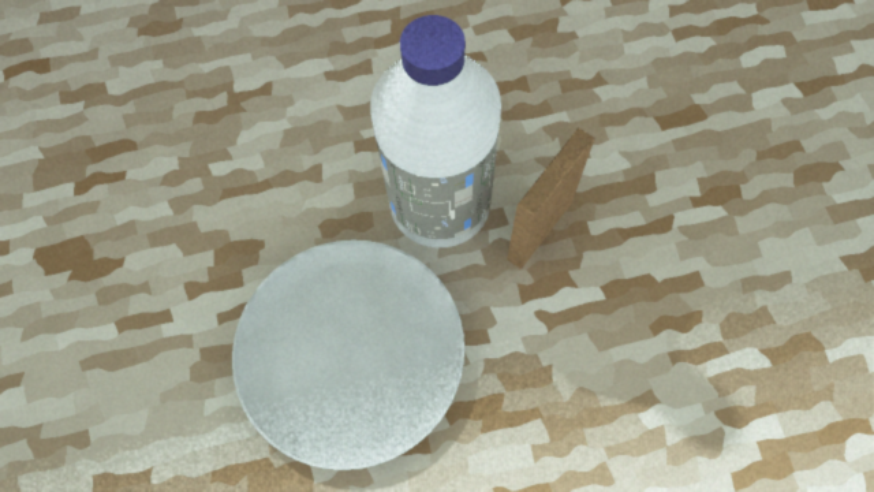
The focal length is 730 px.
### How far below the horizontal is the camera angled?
approximately 69 deg

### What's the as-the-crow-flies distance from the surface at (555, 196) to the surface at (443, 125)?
approximately 8.9 cm

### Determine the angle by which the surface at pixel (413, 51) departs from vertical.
approximately 89 deg

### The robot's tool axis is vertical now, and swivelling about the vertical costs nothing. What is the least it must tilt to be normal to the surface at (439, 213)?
approximately 90 deg

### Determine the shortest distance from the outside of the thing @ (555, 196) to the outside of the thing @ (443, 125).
approximately 2.7 cm

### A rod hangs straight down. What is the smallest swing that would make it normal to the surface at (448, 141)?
approximately 58 deg

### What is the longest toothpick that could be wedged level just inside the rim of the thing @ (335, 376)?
approximately 13.9 cm

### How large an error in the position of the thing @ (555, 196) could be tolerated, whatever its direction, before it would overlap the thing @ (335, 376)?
approximately 4.6 cm

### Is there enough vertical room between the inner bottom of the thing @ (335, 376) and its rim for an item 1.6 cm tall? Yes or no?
no

